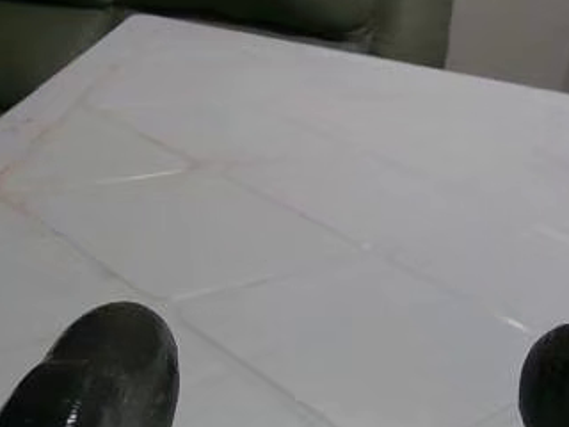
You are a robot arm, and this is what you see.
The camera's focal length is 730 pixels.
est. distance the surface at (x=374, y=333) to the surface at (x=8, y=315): 14 centimeters
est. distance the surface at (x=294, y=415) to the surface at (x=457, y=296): 13 centimeters
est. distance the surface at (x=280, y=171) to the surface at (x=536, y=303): 18 centimeters
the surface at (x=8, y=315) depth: 27 centimeters
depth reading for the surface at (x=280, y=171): 45 centimeters
